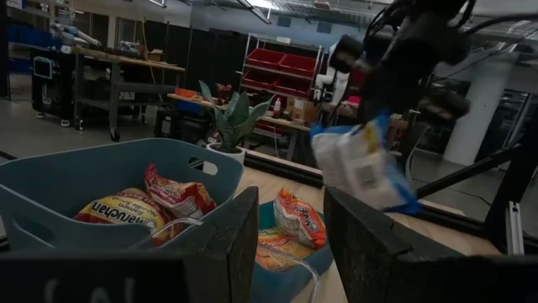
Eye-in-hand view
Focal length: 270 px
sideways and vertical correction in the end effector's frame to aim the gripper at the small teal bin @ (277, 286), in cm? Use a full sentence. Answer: It's 0.3 centimeters to the left and 18.3 centimeters down in the gripper's frame.
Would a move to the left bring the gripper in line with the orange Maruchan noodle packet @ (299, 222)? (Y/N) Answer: N.
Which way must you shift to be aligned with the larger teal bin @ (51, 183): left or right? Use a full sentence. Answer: Relative to the end effector, the larger teal bin @ (51, 183) falls on the left.
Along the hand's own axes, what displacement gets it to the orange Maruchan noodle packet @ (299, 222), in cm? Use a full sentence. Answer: Shift 3.0 centimeters to the right, 17.1 centimeters down and 23.7 centimeters forward.
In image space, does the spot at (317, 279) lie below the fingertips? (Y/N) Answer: Y.
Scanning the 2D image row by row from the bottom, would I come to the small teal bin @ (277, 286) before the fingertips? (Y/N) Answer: Y.
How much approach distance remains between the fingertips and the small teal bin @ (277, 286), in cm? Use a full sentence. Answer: In the gripper's forward direction, the gap from the tips to the small teal bin @ (277, 286) measures 13.4 centimeters.
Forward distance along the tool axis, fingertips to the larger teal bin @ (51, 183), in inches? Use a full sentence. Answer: Measured along the approach axis, the fingertips are short of the larger teal bin @ (51, 183) by 7.9 inches.
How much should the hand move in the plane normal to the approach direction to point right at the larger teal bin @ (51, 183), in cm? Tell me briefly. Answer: It's 28.0 centimeters to the left and 9.2 centimeters down.
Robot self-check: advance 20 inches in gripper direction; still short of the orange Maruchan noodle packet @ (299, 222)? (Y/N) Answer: N.
